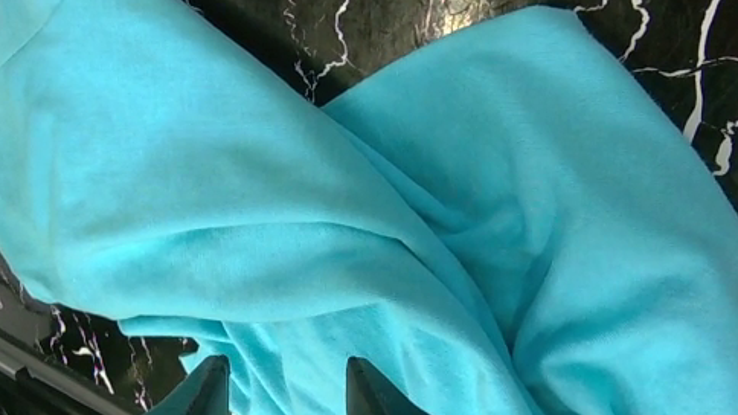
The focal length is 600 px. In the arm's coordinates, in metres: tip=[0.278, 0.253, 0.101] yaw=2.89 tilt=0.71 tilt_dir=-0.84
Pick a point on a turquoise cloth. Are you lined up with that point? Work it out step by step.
Turquoise cloth: pixel (491, 223)
Spot straight below the gripper: (370, 298)
Error right in the picture ≈ 0.022 m
Error up in the picture ≈ 0.016 m
Picture right, in the arm's axes = (cos(yaw), sin(yaw)) = (cos(2.89), sin(2.89)) = (-0.969, 0.249)
Picture up, in the arm's axes = (-sin(yaw), cos(yaw)) = (-0.249, -0.969)
Move = error right * picture right + error up * picture up = 0.022 * (-0.969, 0.249) + 0.016 * (-0.249, -0.969) = (-0.025, -0.010) m
Target = tip + move = (0.278, 0.253) + (-0.025, -0.010) = (0.253, 0.243) m
Distance to move = sqrt((-0.025)^2 + (-0.010)^2) = 0.027 m
Lined up (within 0.02 m)? 0.027 >= 0.02, so no
